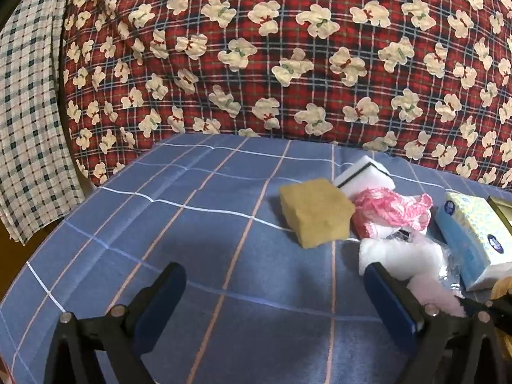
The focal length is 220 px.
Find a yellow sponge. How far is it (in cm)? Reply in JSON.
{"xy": [318, 212], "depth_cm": 19.4}
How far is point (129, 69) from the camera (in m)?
0.398
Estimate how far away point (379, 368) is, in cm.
10.8
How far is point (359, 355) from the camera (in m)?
0.119
